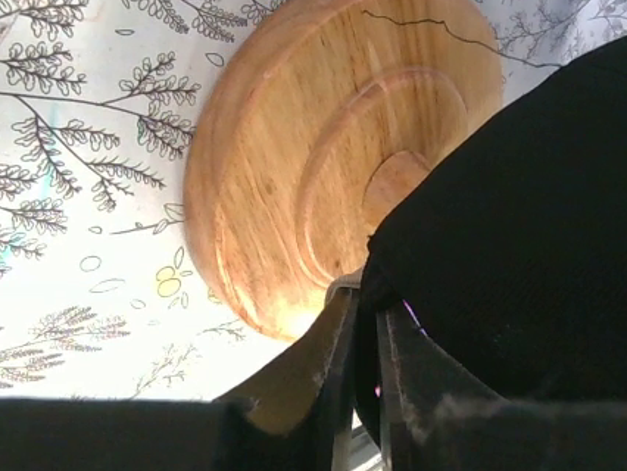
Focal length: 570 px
Please determine how far apart pixel (318, 364) and pixel (248, 199) are. Answer in millimeters. Reply in plain English.
Answer:
The Euclidean distance from pixel (318, 364) to pixel (248, 199) measures 100 mm.
Give me the depth of pixel (195, 212). Answer in millimeters. Reply in plain English.
Answer:
In camera coordinates, pixel (195, 212) has a depth of 195 mm.
I'd like the distance from the camera to pixel (180, 377). Answer in millimeters. Reply in plain English.
Answer:
Pixel (180, 377) sits 238 mm from the camera.
